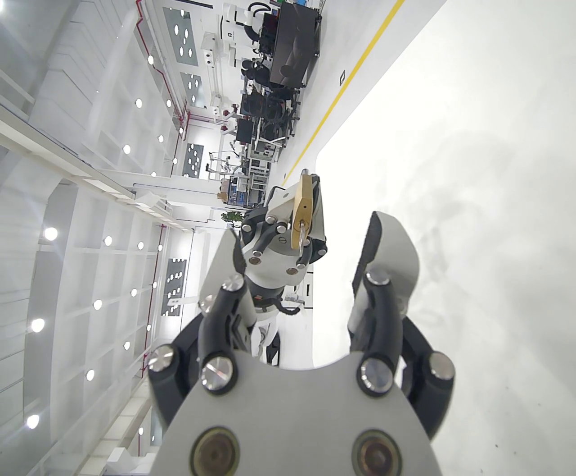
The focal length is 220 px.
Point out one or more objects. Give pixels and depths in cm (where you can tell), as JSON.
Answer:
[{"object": "padlock", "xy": [303, 205], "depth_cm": 18.7}, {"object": "silver key", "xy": [303, 234]}]

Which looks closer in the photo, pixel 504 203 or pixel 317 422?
pixel 317 422

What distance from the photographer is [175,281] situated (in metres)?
6.49

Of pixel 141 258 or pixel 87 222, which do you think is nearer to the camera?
pixel 87 222

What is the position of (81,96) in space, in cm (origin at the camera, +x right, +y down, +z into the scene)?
(-380.9, -231.6, 345.8)

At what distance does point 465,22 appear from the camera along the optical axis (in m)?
0.23

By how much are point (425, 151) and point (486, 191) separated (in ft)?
0.34

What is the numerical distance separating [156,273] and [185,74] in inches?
244.28

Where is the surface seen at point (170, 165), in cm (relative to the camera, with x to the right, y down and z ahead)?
(-387.3, -191.3, 664.9)

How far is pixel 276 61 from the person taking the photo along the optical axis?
3594 mm

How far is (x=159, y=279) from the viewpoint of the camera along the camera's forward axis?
21.013 ft

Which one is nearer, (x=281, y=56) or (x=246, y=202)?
(x=281, y=56)

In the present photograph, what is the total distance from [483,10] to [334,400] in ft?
1.26

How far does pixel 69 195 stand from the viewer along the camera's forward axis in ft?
12.93

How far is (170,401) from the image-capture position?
0.07m

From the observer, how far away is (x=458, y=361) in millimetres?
218

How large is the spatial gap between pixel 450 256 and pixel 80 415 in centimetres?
675.8

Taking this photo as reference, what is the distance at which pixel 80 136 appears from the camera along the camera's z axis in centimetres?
362.9
